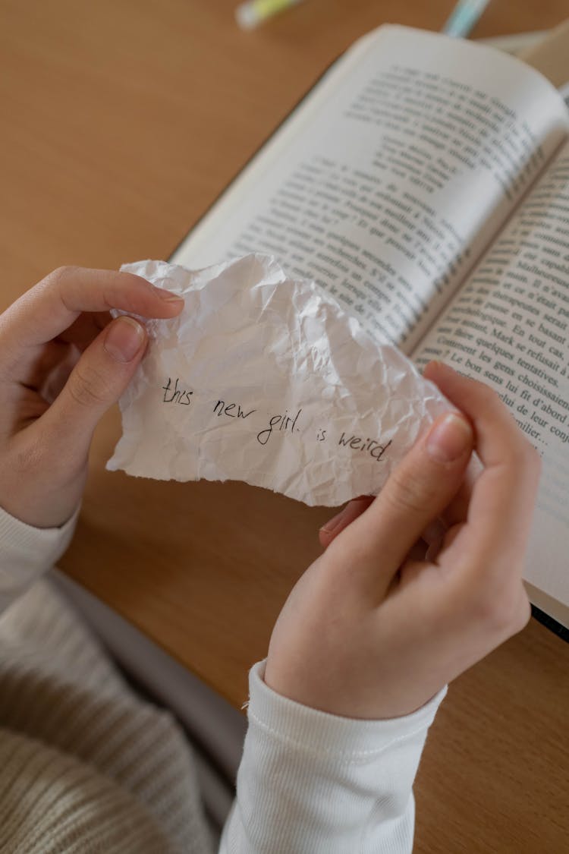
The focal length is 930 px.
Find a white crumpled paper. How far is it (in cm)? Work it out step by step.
Position in the image: (268, 388)
Endpoints: (143, 360), (429, 421)
Span in pixels = √((429 - 143)² + (421 - 360)²) = 292 px
Physical span ≈ 11.7 cm
Depth = focal length × physical span / span in pixels = 930 × 11.7 / 292 = 37.3 cm
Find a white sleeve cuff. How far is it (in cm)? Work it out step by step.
Position in the image: (328, 724)
Endpoints: (248, 710), (424, 731)
Span in pixels = √((424 - 248)² + (731 - 710)²) = 177 px
Physical span ≈ 6.5 cm
Depth = focal length × physical span / span in pixels = 930 × 6.5 / 177 = 34.2 cm
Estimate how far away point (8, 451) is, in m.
0.403
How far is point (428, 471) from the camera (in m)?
0.327
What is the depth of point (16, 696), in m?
0.454
